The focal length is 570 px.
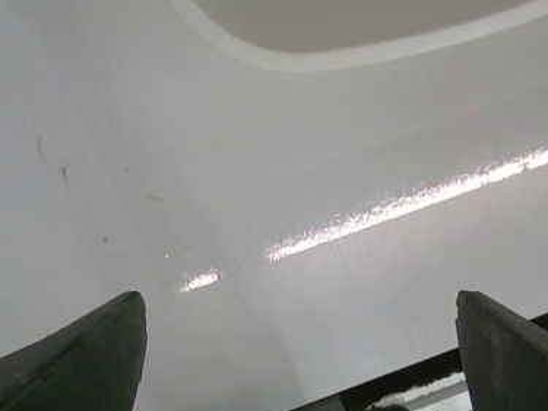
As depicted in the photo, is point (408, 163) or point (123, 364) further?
point (408, 163)

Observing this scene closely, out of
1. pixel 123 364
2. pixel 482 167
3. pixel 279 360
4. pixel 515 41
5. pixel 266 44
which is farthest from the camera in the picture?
pixel 279 360

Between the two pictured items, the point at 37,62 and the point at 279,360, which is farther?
the point at 279,360

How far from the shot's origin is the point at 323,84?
12.46 inches

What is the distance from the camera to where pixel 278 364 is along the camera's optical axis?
37.5cm

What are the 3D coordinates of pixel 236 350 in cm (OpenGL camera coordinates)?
(-2.4, -9.4, -36.7)

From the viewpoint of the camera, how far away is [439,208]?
1.150 ft

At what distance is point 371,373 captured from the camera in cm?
38.6

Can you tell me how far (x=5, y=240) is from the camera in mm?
325

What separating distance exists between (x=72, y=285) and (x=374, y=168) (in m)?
0.191

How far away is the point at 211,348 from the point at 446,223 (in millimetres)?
170

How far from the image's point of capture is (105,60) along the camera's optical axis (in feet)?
0.984

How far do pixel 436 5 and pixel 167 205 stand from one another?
0.584ft

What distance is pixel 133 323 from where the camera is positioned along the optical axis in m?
0.138

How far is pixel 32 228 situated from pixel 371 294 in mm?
207

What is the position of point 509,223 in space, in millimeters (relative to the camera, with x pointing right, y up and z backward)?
(153, -11, -360)

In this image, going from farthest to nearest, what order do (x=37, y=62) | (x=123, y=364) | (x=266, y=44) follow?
1. (x=37, y=62)
2. (x=266, y=44)
3. (x=123, y=364)

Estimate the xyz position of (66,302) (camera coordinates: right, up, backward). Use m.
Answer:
(-0.123, -0.058, -0.342)

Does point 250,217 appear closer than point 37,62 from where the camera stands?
No

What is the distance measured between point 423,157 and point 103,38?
0.618 feet

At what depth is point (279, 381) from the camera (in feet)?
1.243

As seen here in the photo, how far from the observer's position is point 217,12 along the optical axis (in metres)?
0.232

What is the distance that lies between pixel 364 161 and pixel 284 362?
0.143 metres
